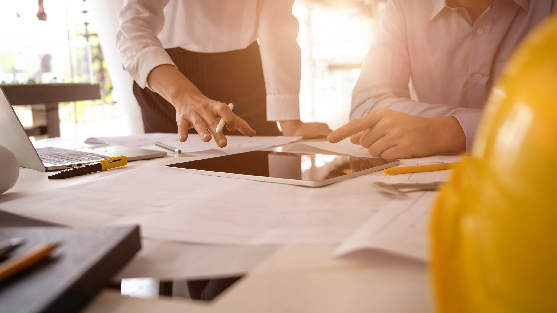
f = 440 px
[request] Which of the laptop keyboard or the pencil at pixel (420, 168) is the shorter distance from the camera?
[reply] The pencil
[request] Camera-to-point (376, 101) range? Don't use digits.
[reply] Eighty-six centimetres
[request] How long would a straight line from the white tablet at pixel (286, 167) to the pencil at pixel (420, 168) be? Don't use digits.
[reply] Fifteen centimetres
